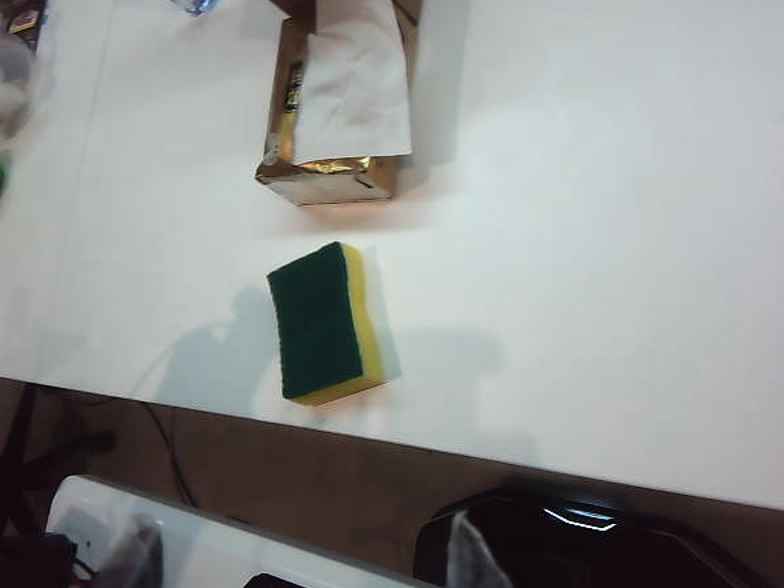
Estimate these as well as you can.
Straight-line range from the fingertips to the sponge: 13.1 inches.
